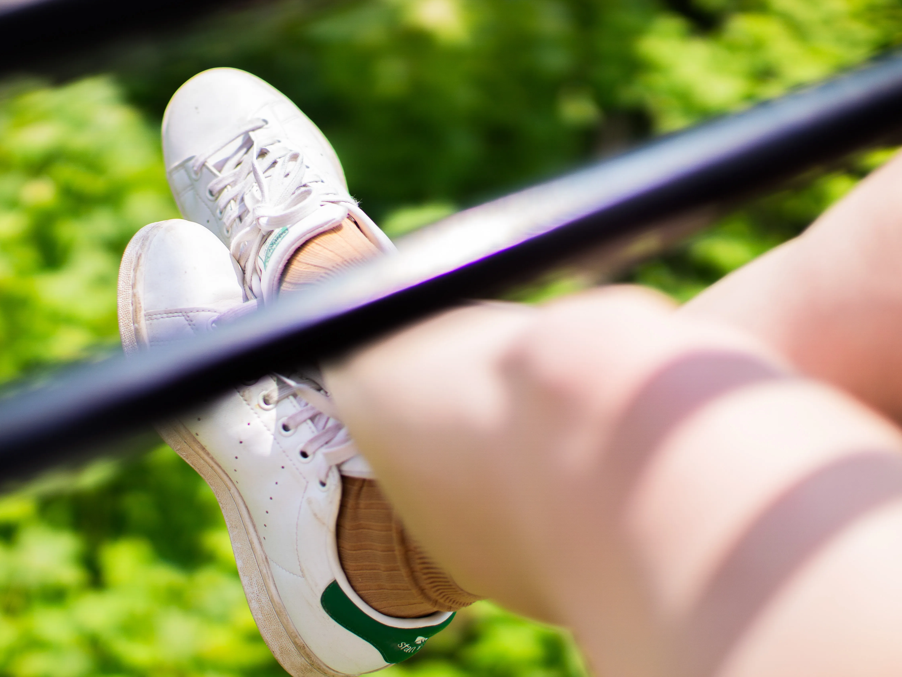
Operator: Which of these is closer to the viewer: the point at [21, 428] or the white shoelace at pixel [259, 193]? Reply in plain English.
Robot: Of the two, the point at [21, 428] and the white shoelace at pixel [259, 193], the one nearest the camera is the point at [21, 428].
Operator: Distance of the point at [789, 477] relative to the white shoelace at pixel [259, 193] in centimetres? Reply in plain English.
Robot: The 3D distance between the white shoelace at pixel [259, 193] and the point at [789, 477] comes to 35.7 centimetres.
Operator: How far into the scene is the green heel tab, counting from the camera in centimetres? Reply in plain English.
Robot: The distance between the lens and the green heel tab is 54.6 centimetres.
Operator: Is the white leather upper at pixel [220, 126] less than 100 centimetres away from where the picture was taken? Return a boolean.
Robot: True
Operator: Tell me whether the point at [148, 0] is closer to the camera than the point at [622, 436]. Return a boolean.
Robot: True
